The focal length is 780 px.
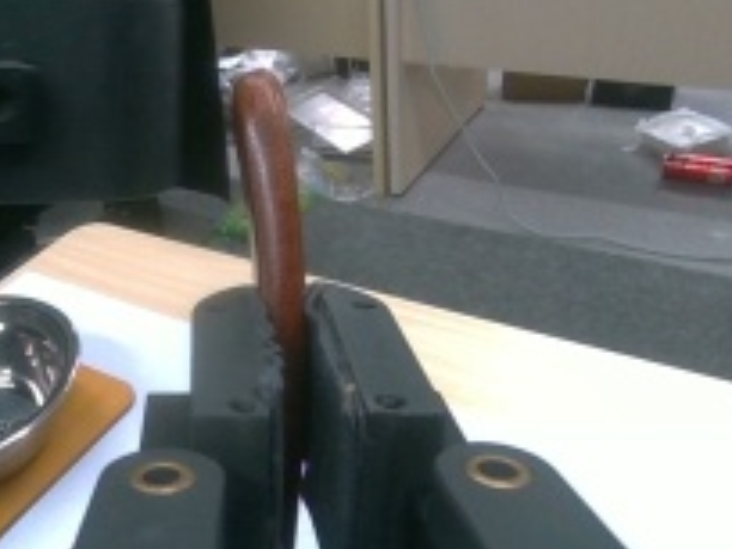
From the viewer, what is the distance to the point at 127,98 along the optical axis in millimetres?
79

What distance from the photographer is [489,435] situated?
387mm

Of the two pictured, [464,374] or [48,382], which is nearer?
[48,382]

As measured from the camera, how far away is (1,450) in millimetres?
328

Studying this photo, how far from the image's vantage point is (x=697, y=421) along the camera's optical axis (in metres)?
0.423

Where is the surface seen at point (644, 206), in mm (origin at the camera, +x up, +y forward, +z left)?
(145, 1835, -585)

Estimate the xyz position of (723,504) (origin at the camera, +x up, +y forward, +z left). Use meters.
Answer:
(-0.097, 0.357, -0.146)

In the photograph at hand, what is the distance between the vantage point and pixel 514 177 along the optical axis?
1.962m

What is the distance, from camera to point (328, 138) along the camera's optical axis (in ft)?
6.719

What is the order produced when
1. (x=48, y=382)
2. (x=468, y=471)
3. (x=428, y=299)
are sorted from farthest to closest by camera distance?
(x=428, y=299)
(x=48, y=382)
(x=468, y=471)

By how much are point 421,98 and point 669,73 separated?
535mm

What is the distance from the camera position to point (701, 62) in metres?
1.497

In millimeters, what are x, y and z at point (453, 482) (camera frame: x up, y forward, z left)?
(-17, 67, -7)

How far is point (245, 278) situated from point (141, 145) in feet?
1.517

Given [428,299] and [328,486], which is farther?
[428,299]

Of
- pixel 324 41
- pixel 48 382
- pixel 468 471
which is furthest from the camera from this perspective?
pixel 324 41

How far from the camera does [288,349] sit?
8.8 cm

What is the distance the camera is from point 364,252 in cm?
171.7

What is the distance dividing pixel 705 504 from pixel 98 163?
13.44 inches

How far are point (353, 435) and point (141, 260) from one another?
1.715 ft

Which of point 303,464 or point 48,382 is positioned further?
point 48,382

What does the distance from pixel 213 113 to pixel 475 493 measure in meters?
1.510

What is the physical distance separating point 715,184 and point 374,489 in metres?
1.977
